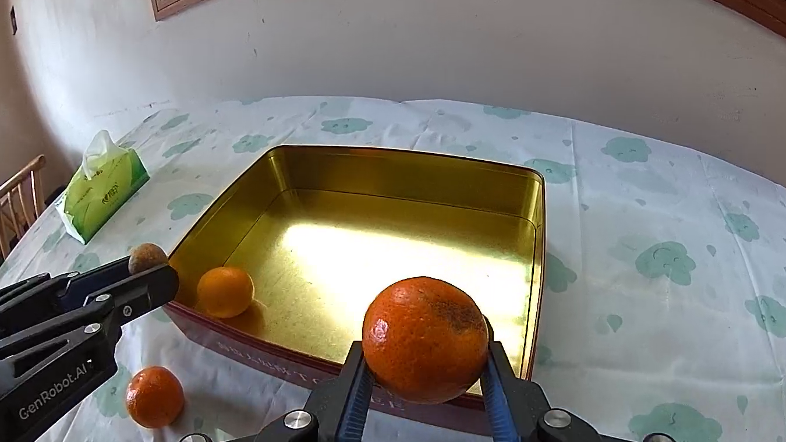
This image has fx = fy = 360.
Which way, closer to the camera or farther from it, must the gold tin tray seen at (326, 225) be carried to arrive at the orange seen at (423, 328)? closer
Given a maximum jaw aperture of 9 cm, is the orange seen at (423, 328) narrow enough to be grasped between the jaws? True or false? true
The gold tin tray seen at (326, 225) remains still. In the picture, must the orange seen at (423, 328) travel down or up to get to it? up
